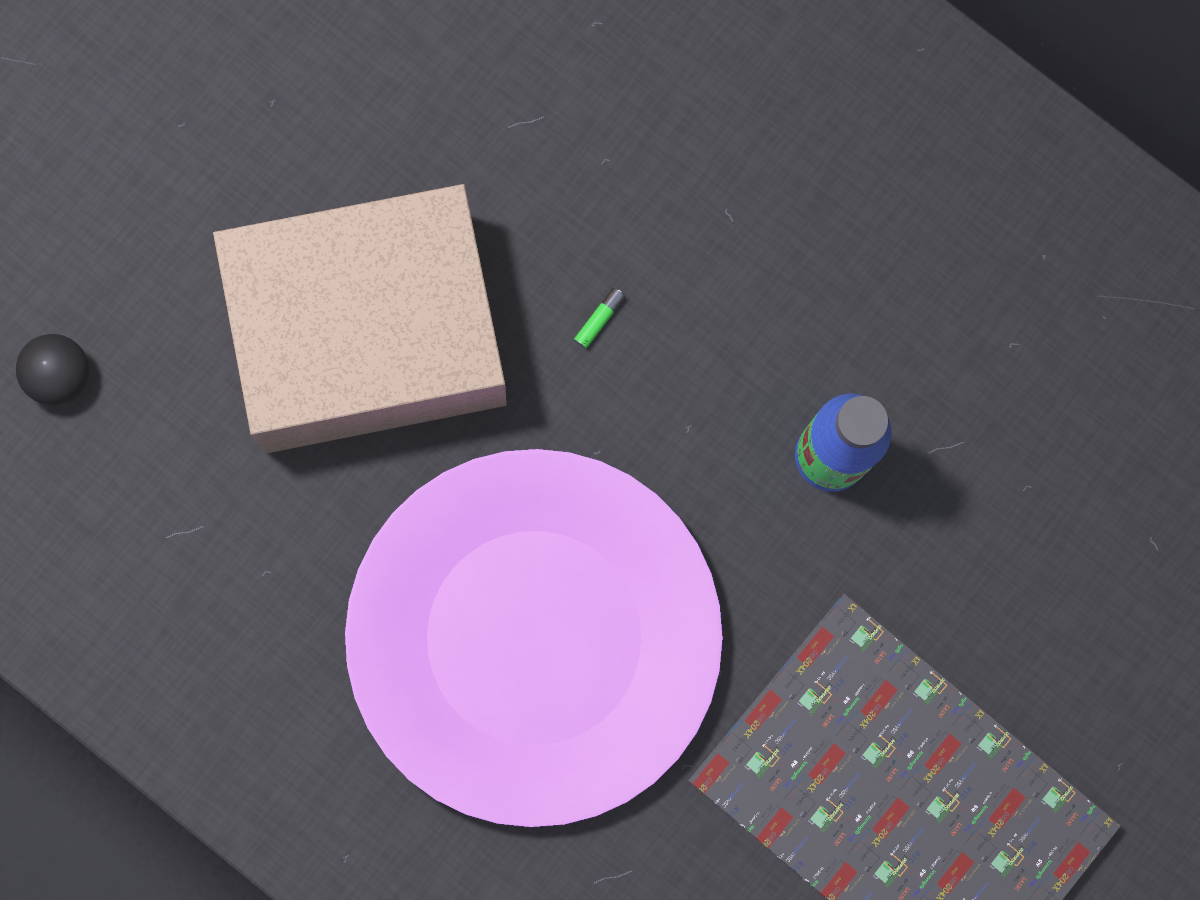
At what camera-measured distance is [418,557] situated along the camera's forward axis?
139.6 cm

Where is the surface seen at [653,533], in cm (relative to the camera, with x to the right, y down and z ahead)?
(3.5, 5.4, 139.8)

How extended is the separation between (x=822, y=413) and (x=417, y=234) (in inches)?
11.00

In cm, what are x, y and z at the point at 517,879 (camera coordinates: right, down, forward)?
(-5.3, 27.5, 137.7)

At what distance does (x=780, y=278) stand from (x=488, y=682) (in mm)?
333

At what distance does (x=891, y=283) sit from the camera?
144.5 cm

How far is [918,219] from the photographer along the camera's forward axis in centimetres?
145.3

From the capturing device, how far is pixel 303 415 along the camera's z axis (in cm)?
134.0

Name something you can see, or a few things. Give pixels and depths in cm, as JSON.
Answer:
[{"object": "book", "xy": [896, 780], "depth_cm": 138.2}, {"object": "bottle", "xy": [843, 442], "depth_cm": 130.4}]

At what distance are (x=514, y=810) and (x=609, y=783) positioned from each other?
63 mm

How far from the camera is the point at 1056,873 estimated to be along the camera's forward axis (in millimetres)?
1376

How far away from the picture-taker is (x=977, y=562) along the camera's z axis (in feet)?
4.65

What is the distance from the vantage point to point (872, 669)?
4.569 ft

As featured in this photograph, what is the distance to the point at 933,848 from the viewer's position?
1.38 meters

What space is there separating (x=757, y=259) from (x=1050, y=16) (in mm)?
260
